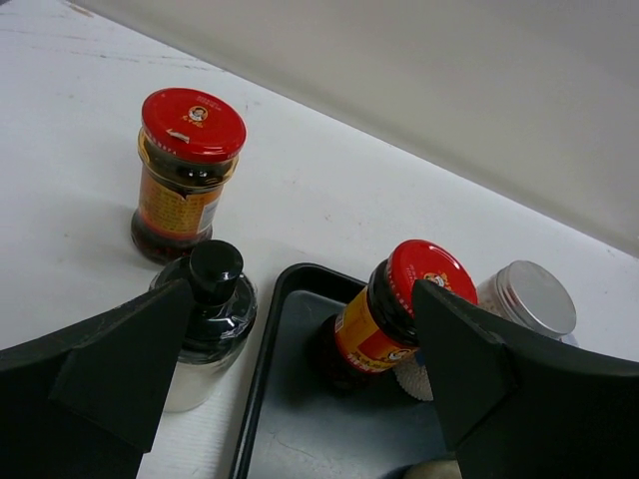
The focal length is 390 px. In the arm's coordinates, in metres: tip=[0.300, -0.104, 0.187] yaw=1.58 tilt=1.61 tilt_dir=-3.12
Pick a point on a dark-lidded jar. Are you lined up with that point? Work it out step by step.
Dark-lidded jar: at (225, 309)
Where the gripper would land, going straight down: (199, 422)
Gap right in the picture ≈ -0.016 m (measured parallel to the ground, though from here the point appears right of the landing spot)
Gap up in the picture ≈ 0.020 m
Picture right, in the arm's axes = (cos(yaw), sin(yaw)) = (cos(1.58), sin(1.58)) = (-0.009, 1.000)
Picture up, in the arm's axes = (-sin(yaw), cos(yaw)) = (-1.000, -0.009)
Move = gap right · picture right + gap up · picture up = -0.016 · (-0.009, 1.000) + 0.020 · (-1.000, -0.009) = (-0.020, -0.016) m
New position = tip + move = (0.300, -0.104) + (-0.020, -0.016) = (0.280, -0.120) m
Distance to move = √((-0.020)² + (-0.016)²) = 0.026 m
Lined up (within 0.02 m)? 0.026 ≥ 0.02, so no
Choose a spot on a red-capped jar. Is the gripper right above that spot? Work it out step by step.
Red-capped jar: at (364, 339)
Where the gripper would land, going straight down: (199, 422)
Gap right in the picture ≈ 0.091 m
Gap up in the picture ≈ 0.045 m
Picture right, in the arm's axes = (cos(yaw), sin(yaw)) = (cos(1.58), sin(1.58)) = (-0.009, 1.000)
Picture up, in the arm's axes = (-sin(yaw), cos(yaw)) = (-1.000, -0.009)
Move = gap right · picture right + gap up · picture up = 0.091 · (-0.009, 1.000) + 0.045 · (-1.000, -0.009) = (-0.046, 0.091) m
New position = tip + move = (0.300, -0.104) + (-0.046, 0.091) = (0.254, -0.013) m
Distance to move = √((-0.046)² + 0.091²) = 0.102 m
Lined up (within 0.02 m)? 0.102 ≥ 0.02, so no
